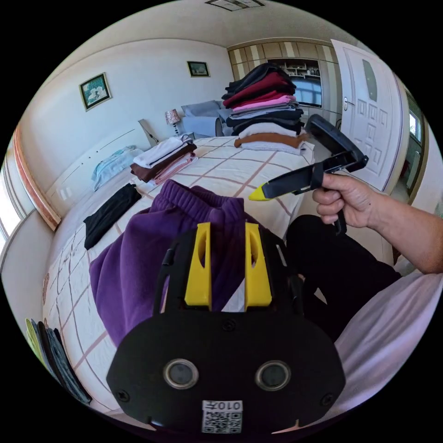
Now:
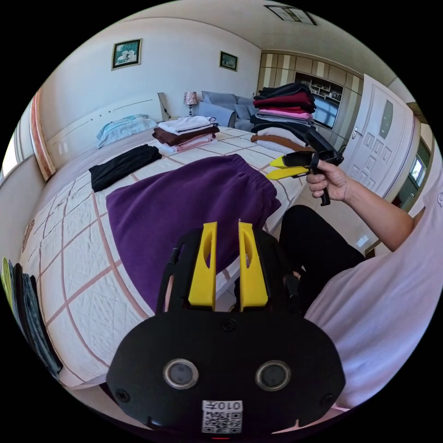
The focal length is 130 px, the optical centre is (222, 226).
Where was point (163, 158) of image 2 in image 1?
[142, 197]
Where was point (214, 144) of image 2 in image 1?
[195, 164]
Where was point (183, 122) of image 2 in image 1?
[156, 150]
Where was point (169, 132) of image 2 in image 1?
[142, 167]
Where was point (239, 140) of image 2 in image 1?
[223, 150]
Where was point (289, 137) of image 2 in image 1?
[274, 130]
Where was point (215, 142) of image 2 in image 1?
[196, 161]
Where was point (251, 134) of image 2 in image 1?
[234, 139]
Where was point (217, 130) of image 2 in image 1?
[194, 147]
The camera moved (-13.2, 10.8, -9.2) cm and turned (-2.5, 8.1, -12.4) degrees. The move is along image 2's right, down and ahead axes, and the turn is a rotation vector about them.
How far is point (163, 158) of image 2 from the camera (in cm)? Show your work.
In image 1: (142, 197)
Lens distortion: too large to triangulate
Depth by eye ~ 64.9 cm
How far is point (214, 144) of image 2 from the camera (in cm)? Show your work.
In image 1: (195, 164)
Lens distortion: too large to triangulate
Depth by eye ~ 81.9 cm
